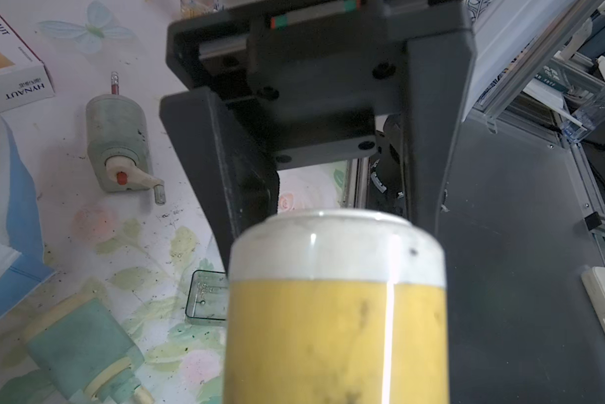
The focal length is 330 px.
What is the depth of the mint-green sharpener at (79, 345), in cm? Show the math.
Physical size ≈ 8.8 cm
Opposite edges: (50, 310), (125, 401)
Apparent size = √((125 − 50)² + (401 − 310)²) = 118 px
Depth = focal length × physical size ÷ apparent size = 330 × 8.8 ÷ 118 = 24.6 cm
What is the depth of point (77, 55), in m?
0.473
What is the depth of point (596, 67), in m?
1.114
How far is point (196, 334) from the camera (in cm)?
36.0
